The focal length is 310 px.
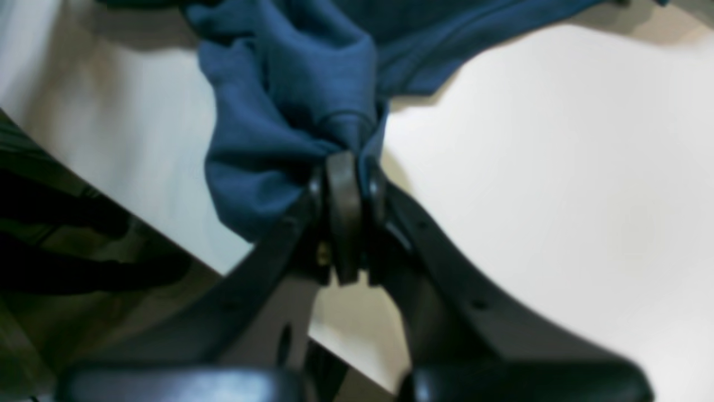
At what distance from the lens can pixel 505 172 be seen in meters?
0.163

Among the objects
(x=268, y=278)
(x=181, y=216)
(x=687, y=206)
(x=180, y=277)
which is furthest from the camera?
(x=180, y=277)

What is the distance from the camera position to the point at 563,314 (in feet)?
0.487

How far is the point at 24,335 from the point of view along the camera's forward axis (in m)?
1.210

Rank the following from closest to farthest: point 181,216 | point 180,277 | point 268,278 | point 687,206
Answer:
1. point 268,278
2. point 687,206
3. point 181,216
4. point 180,277

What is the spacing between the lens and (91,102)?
0.239 metres

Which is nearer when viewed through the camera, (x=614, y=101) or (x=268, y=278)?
(x=268, y=278)

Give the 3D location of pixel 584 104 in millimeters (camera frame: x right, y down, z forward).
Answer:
(118, -51, 158)

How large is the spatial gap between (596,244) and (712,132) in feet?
0.254

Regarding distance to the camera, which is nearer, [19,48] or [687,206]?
[687,206]

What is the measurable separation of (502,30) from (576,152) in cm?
8.1

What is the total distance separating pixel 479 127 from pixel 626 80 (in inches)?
2.96

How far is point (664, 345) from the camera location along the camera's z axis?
0.138 metres

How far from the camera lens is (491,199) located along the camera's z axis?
0.163m

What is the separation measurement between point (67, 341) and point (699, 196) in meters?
1.743

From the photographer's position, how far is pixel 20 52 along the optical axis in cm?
26.6

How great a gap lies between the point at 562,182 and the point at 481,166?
0.040 metres

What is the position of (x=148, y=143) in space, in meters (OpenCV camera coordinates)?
(-0.151, -0.042, 0.219)

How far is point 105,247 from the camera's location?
3.772 feet

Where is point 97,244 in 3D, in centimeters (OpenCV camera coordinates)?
(-99.6, 16.4, 115.8)

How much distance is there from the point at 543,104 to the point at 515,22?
0.172ft

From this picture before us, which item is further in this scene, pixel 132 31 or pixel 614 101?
pixel 132 31

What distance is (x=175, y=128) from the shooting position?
8.46 inches
